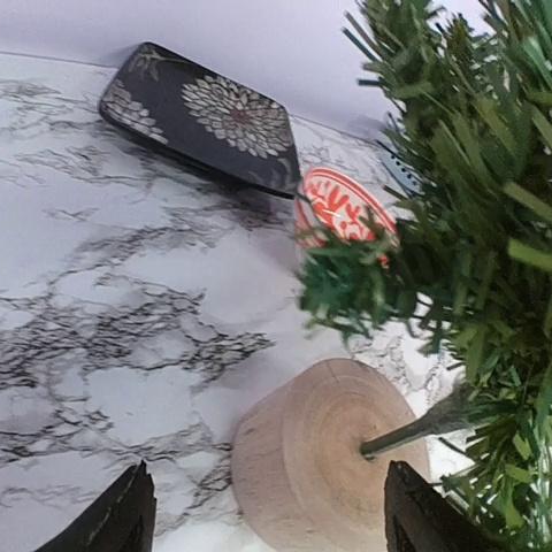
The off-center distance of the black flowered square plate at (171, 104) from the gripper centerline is 9 cm to the left.
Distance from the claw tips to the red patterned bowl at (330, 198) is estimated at 29 cm.
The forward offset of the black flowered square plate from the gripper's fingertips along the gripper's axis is 32 cm.
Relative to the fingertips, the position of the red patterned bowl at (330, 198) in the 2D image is higher.
